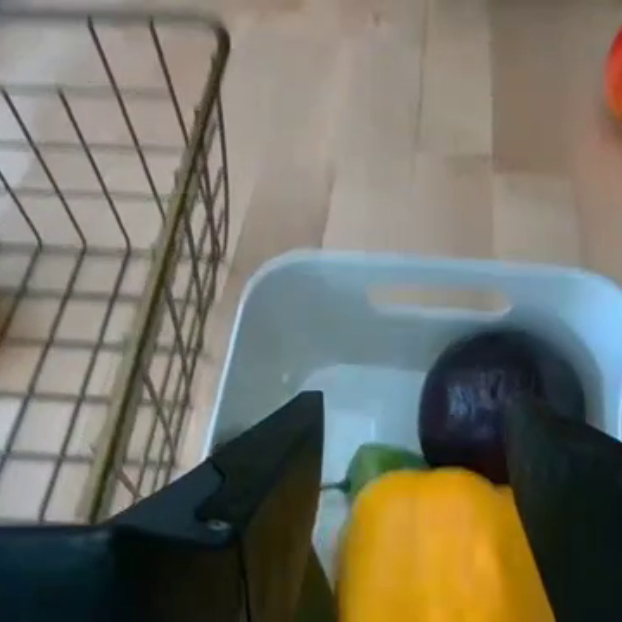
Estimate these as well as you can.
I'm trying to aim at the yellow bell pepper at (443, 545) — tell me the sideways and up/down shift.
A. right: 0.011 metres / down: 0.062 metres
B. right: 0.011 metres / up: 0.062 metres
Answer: A. right: 0.011 metres / down: 0.062 metres
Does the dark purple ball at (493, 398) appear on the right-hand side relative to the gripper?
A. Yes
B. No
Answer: A. Yes
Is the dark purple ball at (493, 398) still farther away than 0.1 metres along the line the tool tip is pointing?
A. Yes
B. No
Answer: B. No
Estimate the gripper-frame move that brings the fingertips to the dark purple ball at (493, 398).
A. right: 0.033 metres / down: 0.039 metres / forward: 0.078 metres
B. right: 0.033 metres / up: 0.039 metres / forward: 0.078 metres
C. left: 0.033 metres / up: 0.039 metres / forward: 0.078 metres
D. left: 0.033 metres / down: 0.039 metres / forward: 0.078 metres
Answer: A. right: 0.033 metres / down: 0.039 metres / forward: 0.078 metres
